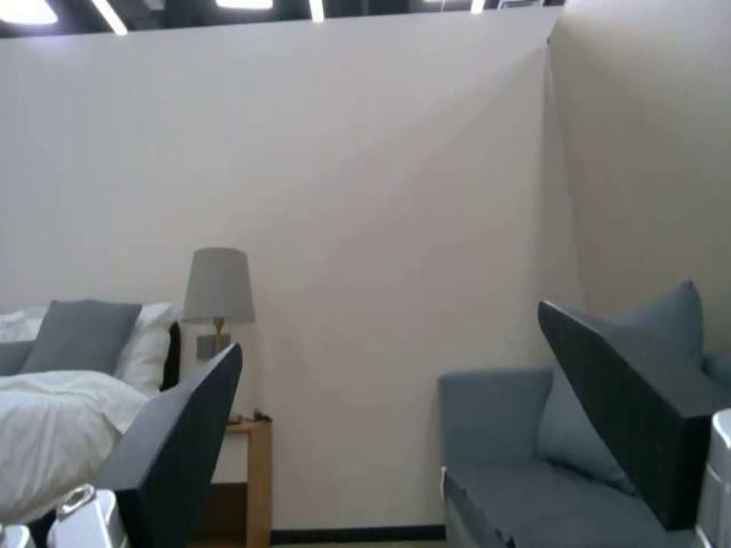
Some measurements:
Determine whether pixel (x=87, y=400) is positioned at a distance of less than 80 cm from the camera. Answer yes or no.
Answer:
No.
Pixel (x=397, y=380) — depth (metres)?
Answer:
1.799 m.
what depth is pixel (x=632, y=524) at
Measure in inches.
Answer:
31.3 in.
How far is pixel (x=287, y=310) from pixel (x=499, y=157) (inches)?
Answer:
48.7 in.
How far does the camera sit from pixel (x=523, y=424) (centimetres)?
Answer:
156.3 cm.
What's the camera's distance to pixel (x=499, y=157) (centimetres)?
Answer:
193.3 cm.
